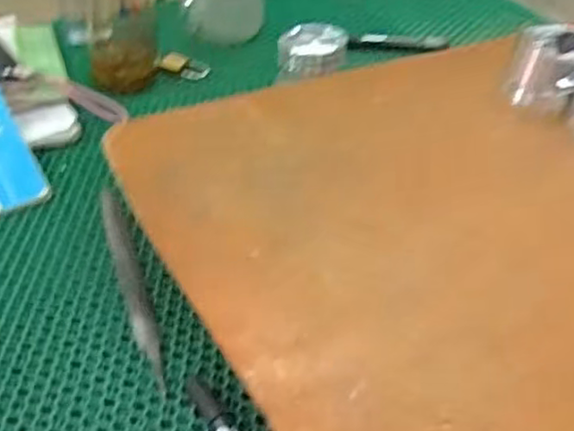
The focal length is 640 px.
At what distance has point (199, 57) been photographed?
0.810m

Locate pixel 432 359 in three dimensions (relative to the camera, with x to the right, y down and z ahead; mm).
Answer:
(80, 83, 379)

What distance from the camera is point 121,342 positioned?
44.9 cm

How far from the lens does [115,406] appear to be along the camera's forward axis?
15.87 inches

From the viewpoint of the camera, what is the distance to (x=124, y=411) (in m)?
0.401

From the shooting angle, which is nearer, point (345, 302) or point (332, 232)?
point (345, 302)

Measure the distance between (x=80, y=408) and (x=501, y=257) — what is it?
0.290 metres

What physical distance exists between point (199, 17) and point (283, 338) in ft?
1.794

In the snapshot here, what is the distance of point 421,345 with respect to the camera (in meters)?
0.387

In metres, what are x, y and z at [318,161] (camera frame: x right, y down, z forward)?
(0.022, -0.041, 0.538)

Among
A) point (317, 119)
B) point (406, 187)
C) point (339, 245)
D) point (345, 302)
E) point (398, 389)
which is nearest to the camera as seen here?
point (398, 389)

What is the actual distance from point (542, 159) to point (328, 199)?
0.185 meters

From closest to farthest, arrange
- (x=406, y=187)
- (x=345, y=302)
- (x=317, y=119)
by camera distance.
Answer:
(x=345, y=302) → (x=406, y=187) → (x=317, y=119)

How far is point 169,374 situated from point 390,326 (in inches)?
5.87

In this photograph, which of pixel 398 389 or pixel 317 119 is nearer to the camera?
pixel 398 389

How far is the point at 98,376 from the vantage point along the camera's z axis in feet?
1.385

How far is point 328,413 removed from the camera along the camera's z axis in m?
0.339

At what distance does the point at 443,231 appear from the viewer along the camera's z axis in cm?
46.8

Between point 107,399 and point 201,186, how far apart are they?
17.9 centimetres

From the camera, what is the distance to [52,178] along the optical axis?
0.586 metres

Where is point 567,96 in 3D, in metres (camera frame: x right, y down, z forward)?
(0.227, -0.095, 0.622)

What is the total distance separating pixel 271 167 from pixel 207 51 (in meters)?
0.346
